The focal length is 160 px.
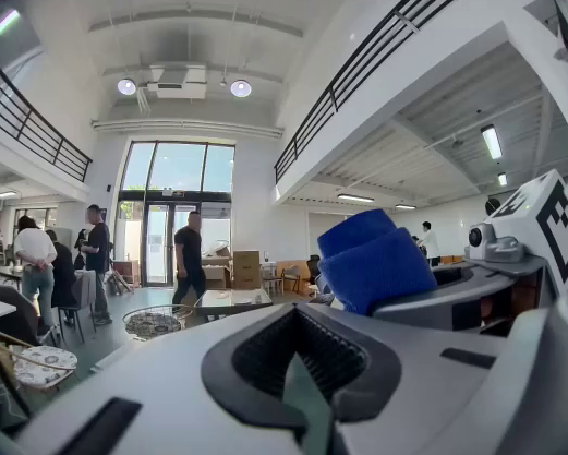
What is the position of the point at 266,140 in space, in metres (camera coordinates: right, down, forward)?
(-0.627, -3.023, 5.327)

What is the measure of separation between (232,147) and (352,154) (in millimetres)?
4270

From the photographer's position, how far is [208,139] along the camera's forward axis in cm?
486.9

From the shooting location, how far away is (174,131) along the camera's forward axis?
169.86 inches

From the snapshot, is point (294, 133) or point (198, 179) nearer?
point (294, 133)

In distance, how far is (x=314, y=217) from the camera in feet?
18.336

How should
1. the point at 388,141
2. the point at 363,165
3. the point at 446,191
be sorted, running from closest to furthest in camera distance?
the point at 388,141, the point at 363,165, the point at 446,191

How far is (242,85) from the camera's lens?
10.987 ft

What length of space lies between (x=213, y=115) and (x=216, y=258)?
4365 millimetres

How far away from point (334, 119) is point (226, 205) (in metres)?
3.947

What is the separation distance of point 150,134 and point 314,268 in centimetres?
657.1

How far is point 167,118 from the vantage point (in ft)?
12.623

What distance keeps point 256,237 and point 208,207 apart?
5.729ft

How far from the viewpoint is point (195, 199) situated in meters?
4.734

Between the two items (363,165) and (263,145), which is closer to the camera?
(363,165)

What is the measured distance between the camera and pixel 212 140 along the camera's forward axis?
16.155 ft

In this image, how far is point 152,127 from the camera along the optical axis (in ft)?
13.008

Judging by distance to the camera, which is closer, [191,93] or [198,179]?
[191,93]

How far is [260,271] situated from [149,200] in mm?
4013

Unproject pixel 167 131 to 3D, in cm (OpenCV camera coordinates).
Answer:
(-373.4, -302.3, 423.3)

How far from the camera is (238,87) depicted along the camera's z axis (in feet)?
11.143

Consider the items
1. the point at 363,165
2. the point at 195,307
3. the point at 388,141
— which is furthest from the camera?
the point at 363,165

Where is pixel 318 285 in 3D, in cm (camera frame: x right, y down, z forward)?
(42.2, 71.0, 192.7)
